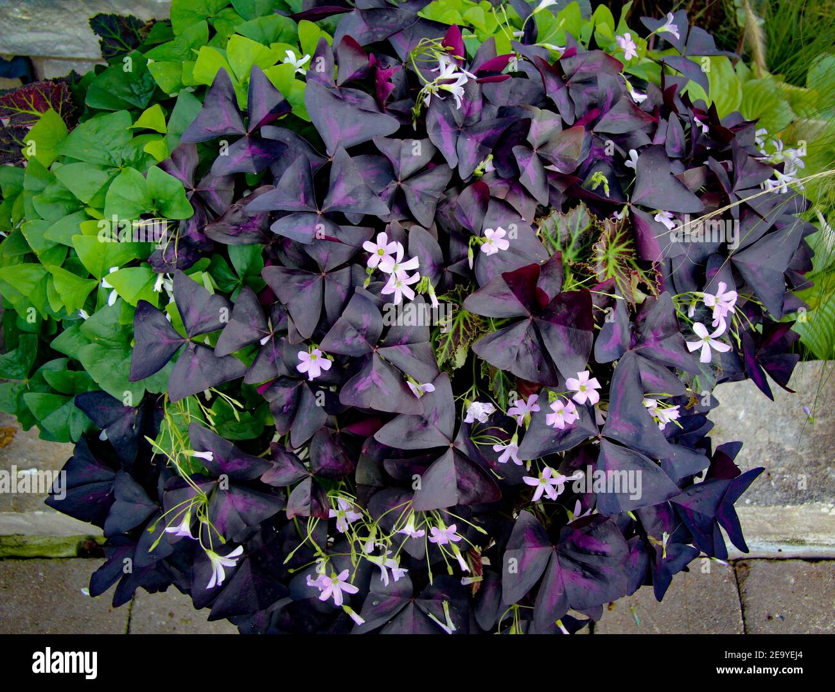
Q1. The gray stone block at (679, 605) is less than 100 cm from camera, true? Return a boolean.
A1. true

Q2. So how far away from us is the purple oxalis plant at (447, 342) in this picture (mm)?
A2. ~554 mm

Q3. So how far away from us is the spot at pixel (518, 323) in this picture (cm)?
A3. ~53.0 cm

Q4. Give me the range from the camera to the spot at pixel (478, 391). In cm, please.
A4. ~57.6 cm

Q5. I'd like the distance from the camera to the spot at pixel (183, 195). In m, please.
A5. ~0.551 m

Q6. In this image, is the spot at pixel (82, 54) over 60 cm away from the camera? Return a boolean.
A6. true

